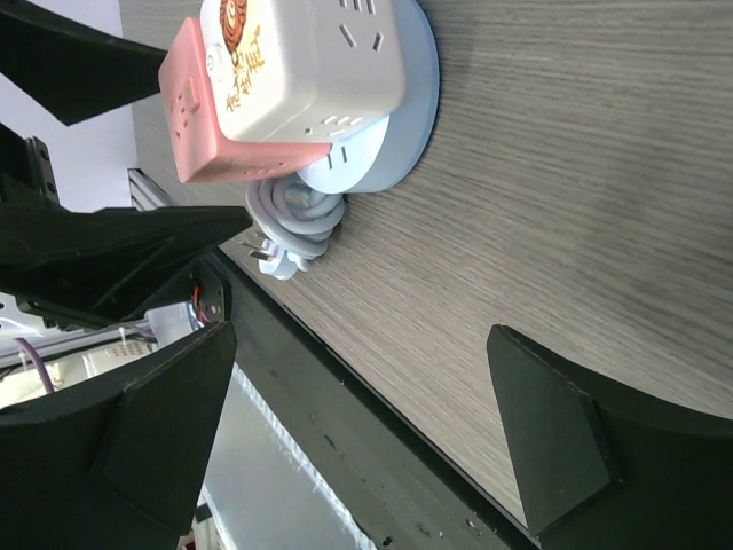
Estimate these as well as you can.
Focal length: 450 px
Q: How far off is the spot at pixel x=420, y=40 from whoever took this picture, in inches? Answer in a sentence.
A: From where the picture was taken, the spot at pixel x=420, y=40 is about 7.3 in away.
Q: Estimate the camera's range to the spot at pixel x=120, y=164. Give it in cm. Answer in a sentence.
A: The estimated depth of the spot at pixel x=120, y=164 from the camera is 70.1 cm.
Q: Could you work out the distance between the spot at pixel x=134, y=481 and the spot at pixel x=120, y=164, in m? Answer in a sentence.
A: The distance of the spot at pixel x=134, y=481 from the spot at pixel x=120, y=164 is about 0.737 m.
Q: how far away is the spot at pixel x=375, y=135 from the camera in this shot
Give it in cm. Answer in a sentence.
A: The distance between the lens and the spot at pixel x=375, y=135 is 19.0 cm.
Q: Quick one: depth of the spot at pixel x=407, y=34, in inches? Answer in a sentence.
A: The spot at pixel x=407, y=34 lies at roughly 7.1 in from the camera.
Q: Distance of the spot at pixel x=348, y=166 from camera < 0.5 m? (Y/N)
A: Y
